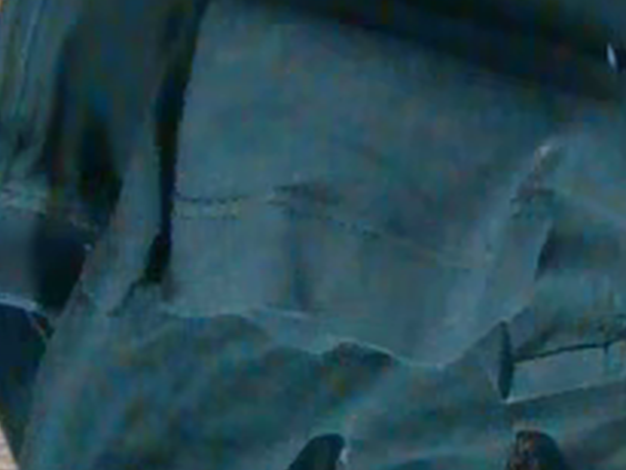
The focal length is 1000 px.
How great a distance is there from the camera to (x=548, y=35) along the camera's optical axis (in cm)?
19.6

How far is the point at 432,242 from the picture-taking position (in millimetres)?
190

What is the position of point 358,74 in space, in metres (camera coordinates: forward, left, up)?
(0.184, -0.009, 0.030)

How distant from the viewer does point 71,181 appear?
200 millimetres

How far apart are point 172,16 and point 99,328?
0.203 ft

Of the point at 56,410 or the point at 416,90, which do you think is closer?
the point at 416,90

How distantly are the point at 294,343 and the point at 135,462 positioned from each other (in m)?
0.040

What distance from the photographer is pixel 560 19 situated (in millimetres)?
195

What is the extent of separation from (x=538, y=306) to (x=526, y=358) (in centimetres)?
1.1

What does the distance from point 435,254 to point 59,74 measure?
3.17 inches

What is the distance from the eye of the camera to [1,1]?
0.649ft

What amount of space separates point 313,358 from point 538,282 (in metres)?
0.048

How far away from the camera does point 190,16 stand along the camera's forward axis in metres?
0.193

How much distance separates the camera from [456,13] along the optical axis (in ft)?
0.639

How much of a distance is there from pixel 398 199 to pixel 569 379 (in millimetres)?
54

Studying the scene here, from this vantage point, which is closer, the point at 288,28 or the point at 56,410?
the point at 288,28

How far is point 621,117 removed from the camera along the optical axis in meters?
0.188

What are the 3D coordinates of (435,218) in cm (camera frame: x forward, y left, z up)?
(18.9, -2.4, 0.3)

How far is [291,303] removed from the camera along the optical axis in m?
0.195

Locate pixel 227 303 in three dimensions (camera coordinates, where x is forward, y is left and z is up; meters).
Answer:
(0.194, 0.015, -0.013)
